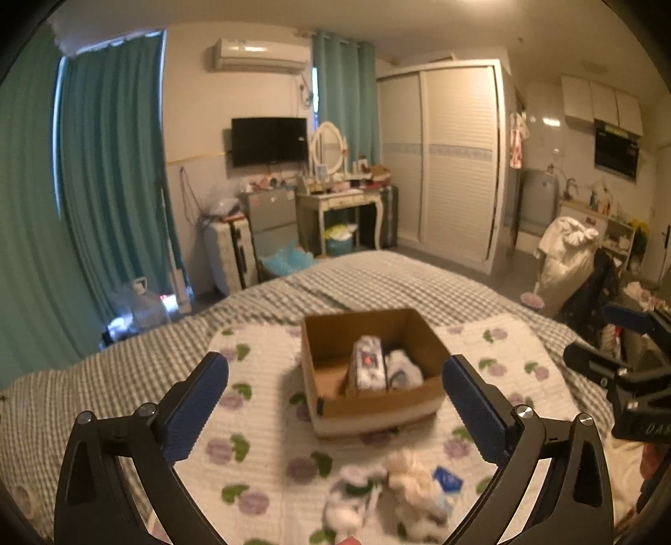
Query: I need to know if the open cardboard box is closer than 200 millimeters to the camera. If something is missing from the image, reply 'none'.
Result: no
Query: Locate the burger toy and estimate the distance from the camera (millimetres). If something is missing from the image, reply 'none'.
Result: none
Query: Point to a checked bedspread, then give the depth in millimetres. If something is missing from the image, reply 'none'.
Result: (357, 281), 750 millimeters
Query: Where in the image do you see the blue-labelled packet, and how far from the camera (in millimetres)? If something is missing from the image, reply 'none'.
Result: (448, 480), 243 millimeters
